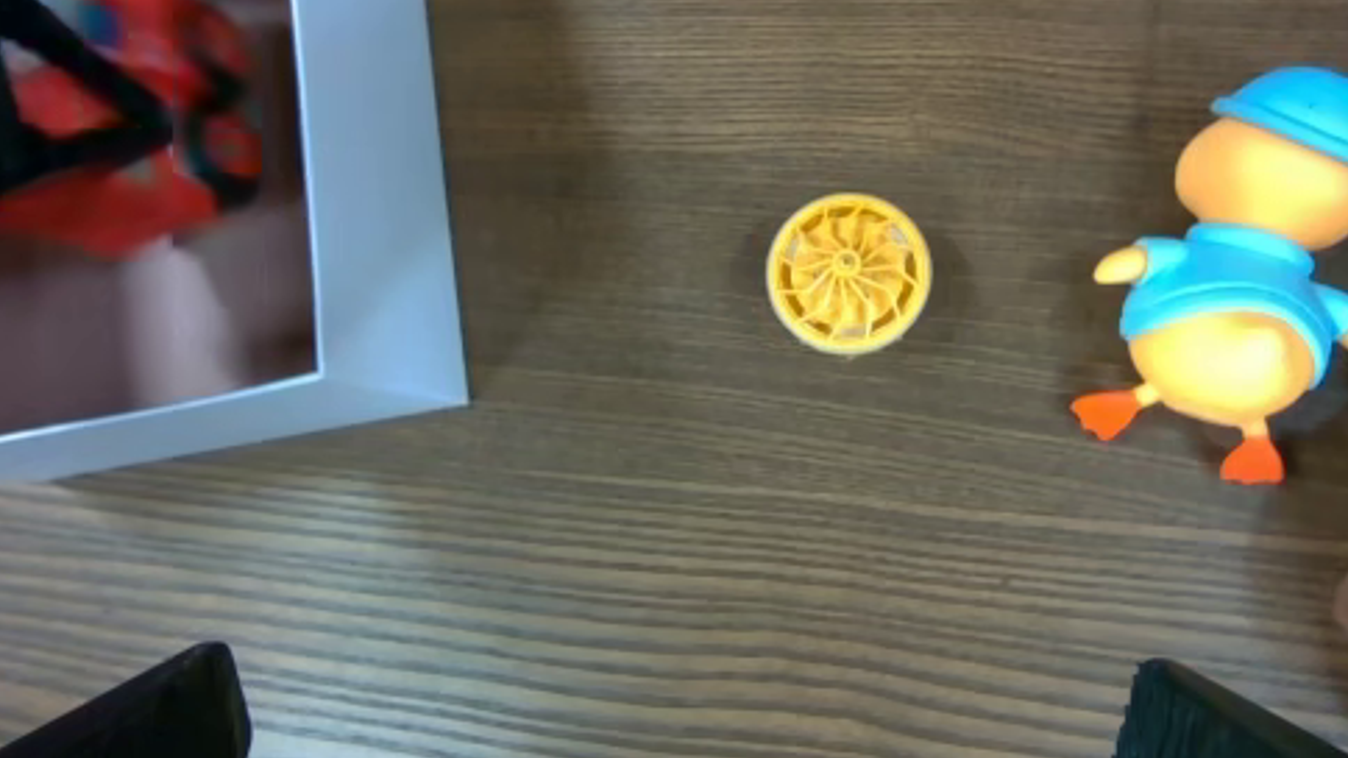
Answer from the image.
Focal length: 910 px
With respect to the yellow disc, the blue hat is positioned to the right in the frame.
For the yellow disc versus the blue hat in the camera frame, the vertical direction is down.
